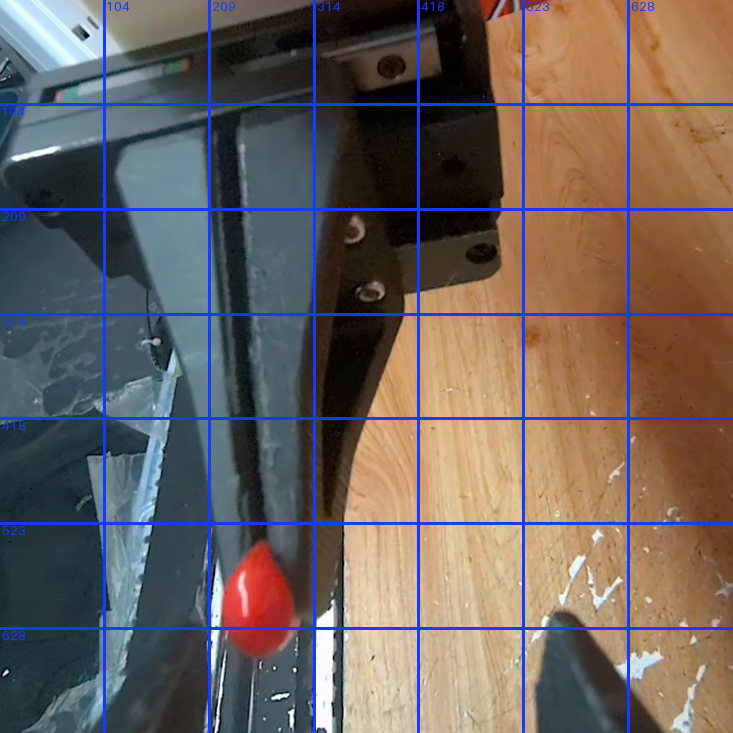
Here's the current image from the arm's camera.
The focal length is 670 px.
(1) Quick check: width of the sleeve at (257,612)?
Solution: 1.0 centimeters
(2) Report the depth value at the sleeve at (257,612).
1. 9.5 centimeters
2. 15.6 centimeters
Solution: 1
